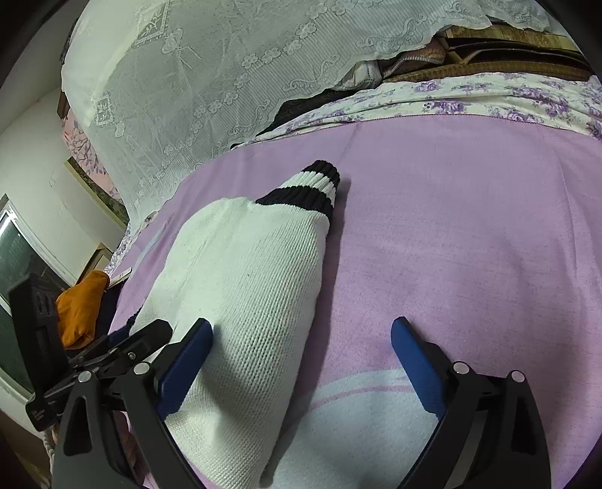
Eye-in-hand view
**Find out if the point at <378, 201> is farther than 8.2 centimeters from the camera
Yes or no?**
yes

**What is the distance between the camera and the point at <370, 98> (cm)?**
Its depth is about 29.9 centimeters.

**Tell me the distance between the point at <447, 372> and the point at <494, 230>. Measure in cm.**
My estimate is 9.6 centimeters.

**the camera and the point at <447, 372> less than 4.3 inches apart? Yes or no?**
yes

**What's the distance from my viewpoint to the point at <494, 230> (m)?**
That's 0.106 meters.

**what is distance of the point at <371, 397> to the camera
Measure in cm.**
The depth is 8.9 centimeters.

